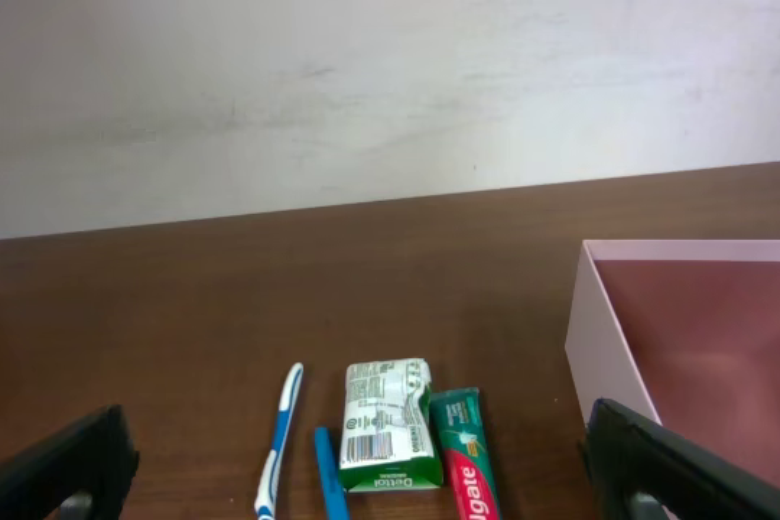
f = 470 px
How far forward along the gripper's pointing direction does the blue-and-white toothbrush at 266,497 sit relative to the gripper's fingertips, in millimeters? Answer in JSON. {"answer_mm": 102}
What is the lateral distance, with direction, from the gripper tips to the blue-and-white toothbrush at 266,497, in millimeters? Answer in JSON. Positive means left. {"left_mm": 52}
